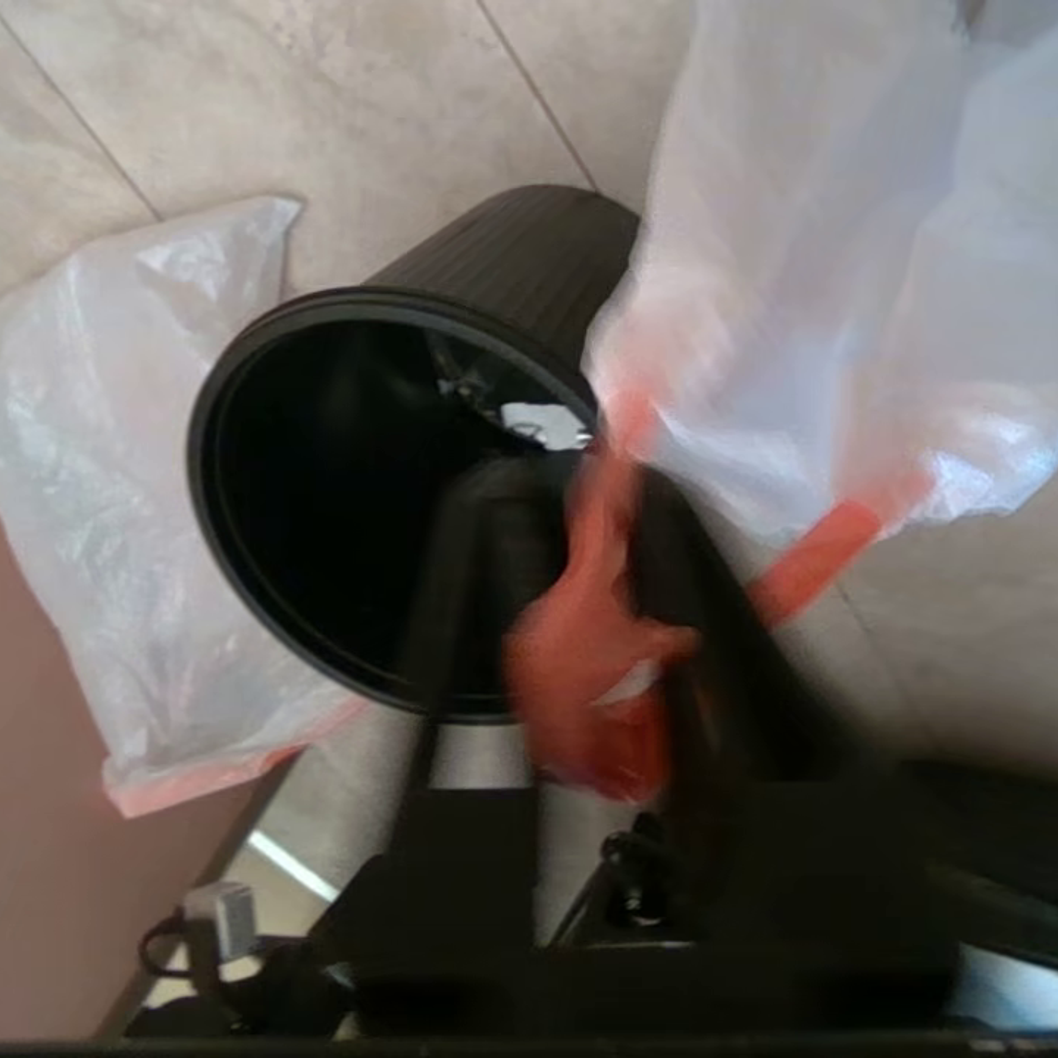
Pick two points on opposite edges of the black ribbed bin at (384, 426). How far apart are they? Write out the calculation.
True size ~ 31.0 cm
Opposite edges: (260, 620), (539, 187)
Size in the image = sqrt((539 - 260)**2 + (620 - 187)**2) = 515 px
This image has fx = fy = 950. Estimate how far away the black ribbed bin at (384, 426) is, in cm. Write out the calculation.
Distance = focal length * true size / size in the image = 950 * 31.0 / 515 = 57.2 cm
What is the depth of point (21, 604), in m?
0.856
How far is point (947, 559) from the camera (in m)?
0.682
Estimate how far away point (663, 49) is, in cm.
55.2
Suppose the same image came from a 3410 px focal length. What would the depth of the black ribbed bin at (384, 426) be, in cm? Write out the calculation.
Distance = focal length * true size / size in the image = 3410 * 31.0 / 515 = 205.3 cm
